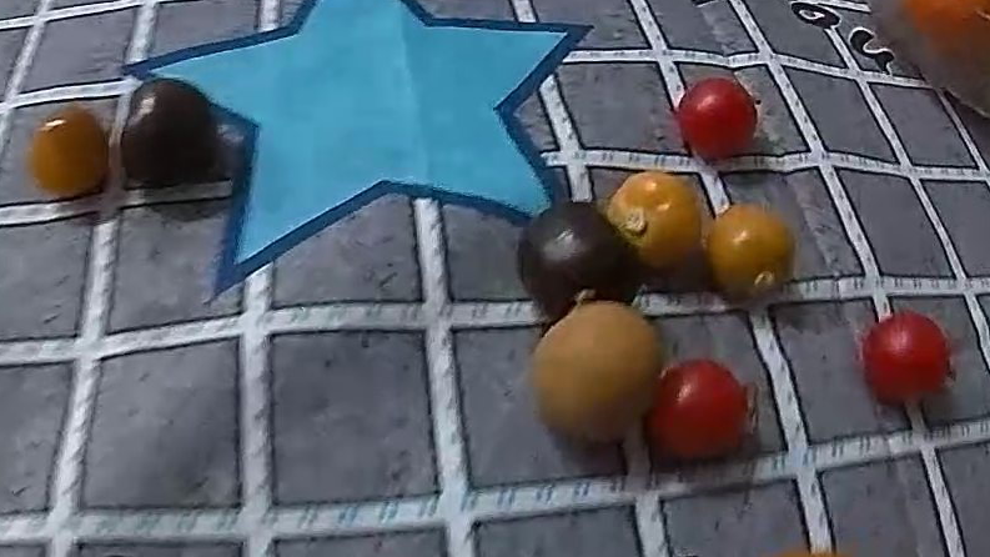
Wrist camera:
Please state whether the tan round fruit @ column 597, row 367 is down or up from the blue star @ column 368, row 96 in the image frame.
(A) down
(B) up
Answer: (A) down
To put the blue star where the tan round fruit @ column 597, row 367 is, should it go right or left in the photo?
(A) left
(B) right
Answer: (B) right
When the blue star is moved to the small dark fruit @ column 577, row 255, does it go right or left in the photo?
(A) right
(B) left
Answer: (A) right
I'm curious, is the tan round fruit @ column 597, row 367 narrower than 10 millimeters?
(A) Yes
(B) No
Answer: (B) No
